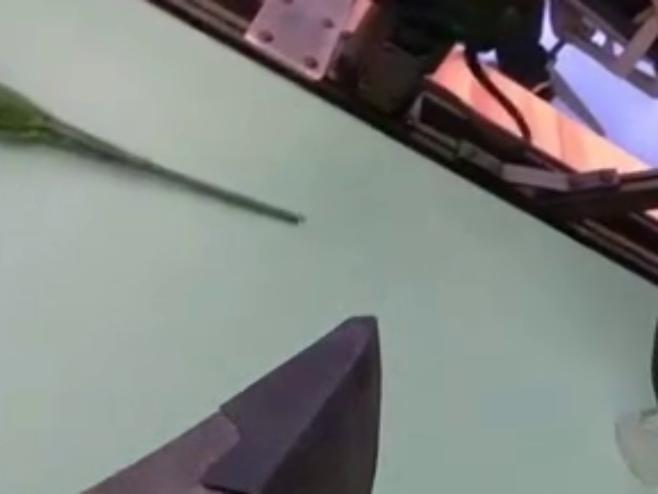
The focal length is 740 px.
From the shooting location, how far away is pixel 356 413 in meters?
0.09

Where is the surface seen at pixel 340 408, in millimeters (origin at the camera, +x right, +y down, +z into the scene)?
(2, 18, 82)

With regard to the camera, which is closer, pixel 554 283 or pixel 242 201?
pixel 242 201

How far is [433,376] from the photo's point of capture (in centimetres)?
36.5

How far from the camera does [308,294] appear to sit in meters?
0.36

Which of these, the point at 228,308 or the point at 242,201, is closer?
the point at 228,308

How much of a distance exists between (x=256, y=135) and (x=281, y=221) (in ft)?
0.18

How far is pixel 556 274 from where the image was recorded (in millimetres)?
458

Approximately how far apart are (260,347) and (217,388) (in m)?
0.03

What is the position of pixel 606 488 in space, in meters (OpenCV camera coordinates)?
(0.146, 0.128, 0.373)

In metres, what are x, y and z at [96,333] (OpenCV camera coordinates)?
(-0.087, 0.033, 0.302)

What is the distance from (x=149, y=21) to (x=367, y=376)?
1.203ft

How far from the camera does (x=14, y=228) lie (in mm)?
313

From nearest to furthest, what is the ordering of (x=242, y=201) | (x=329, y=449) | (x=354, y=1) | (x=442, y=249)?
1. (x=329, y=449)
2. (x=242, y=201)
3. (x=442, y=249)
4. (x=354, y=1)

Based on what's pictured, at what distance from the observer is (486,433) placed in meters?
0.36

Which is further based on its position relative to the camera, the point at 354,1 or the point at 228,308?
the point at 354,1

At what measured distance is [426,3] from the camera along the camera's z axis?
1.312ft

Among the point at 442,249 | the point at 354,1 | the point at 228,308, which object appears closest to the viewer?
the point at 228,308

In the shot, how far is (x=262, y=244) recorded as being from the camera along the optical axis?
0.37 metres

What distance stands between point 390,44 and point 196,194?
14.8 cm

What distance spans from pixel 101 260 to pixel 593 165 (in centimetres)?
42.7

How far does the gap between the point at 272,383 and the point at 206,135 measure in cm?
31.9

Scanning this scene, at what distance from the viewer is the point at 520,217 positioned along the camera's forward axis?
474 millimetres
